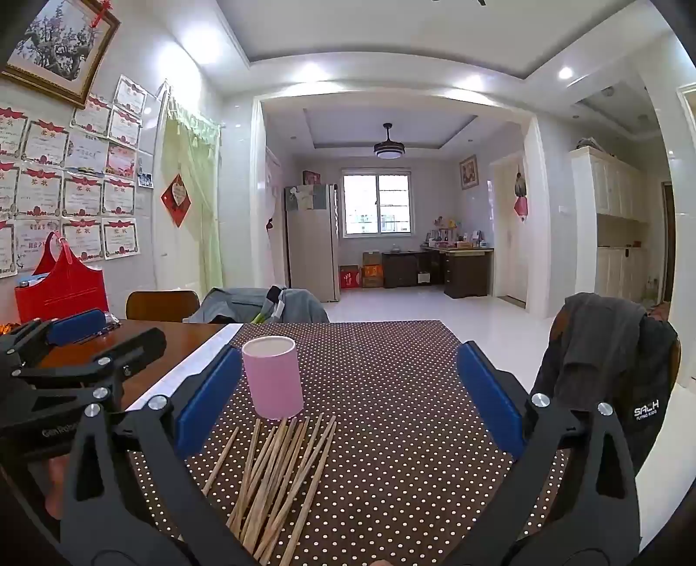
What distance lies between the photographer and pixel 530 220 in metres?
2.592

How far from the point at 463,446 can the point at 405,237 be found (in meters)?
4.753

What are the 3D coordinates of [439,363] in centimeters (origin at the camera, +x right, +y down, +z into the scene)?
(17.7, 18.1, 48.1)

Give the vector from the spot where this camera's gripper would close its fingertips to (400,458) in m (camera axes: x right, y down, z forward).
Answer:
(0.058, 0.173, 0.114)

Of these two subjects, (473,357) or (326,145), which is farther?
(326,145)

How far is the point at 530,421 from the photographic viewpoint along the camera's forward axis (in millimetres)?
58

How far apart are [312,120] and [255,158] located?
61.69 inches

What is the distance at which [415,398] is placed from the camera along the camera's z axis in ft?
1.240

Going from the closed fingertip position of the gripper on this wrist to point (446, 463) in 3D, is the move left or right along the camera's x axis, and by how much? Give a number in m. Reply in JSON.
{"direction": "right", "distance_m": 0.106}

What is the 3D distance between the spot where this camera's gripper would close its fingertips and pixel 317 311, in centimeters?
76.1

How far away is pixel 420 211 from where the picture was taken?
475.9 cm

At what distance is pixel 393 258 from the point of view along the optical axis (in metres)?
4.597

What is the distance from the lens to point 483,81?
189.0 cm

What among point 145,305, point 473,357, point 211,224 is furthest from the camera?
point 211,224

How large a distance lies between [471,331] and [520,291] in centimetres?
128.3

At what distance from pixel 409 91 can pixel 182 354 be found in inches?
105.62

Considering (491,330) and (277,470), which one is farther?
(491,330)

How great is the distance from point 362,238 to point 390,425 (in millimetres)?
4616

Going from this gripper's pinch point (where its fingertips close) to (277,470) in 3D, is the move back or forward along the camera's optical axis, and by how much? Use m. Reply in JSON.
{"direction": "forward", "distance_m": 0.080}

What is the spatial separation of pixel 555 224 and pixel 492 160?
147.4 cm

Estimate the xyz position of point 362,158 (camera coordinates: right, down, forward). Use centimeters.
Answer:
(26.8, -206.1, 469.6)

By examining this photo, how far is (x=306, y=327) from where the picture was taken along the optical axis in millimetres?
730

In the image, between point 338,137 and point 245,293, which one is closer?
point 245,293

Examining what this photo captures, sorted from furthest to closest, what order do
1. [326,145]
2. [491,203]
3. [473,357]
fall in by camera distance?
[326,145] > [491,203] > [473,357]

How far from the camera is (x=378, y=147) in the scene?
351.5 centimetres

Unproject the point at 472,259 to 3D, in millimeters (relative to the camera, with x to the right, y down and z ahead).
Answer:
(1744, -146, 3522)

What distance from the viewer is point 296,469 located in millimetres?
222
